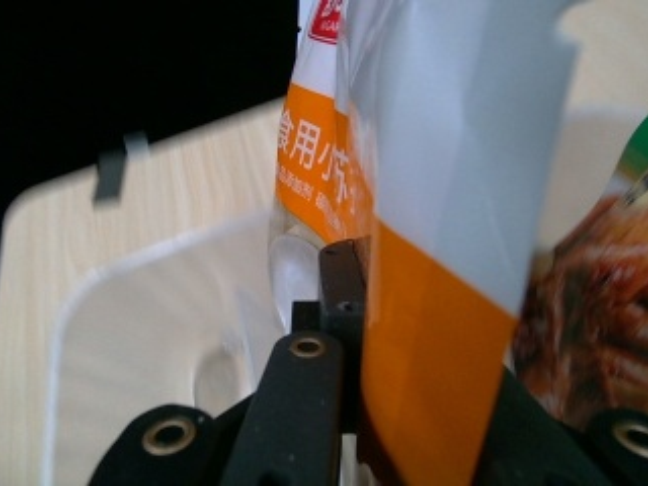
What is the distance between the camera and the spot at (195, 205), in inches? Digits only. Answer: 11.8
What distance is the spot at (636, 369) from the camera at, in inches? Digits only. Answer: 5.6
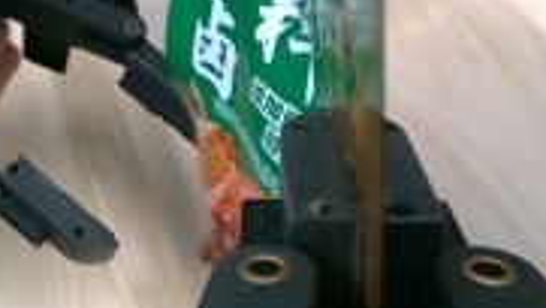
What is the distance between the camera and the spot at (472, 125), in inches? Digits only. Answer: 10.6
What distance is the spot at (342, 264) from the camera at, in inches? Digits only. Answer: 3.0
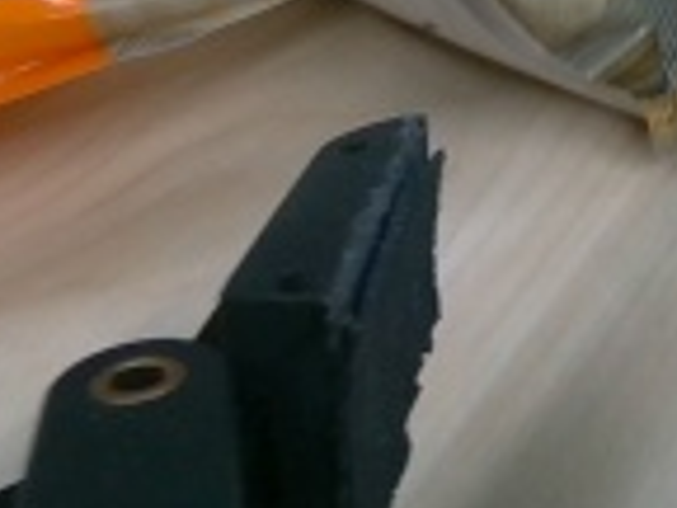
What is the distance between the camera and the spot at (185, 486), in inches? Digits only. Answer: 2.5
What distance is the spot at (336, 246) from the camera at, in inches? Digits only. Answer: 3.2
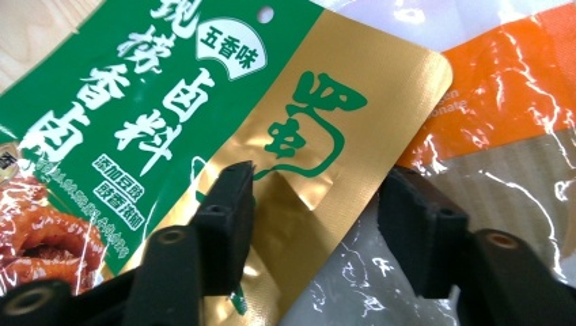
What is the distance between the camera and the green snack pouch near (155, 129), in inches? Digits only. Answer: 4.9
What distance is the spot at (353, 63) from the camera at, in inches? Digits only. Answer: 4.3
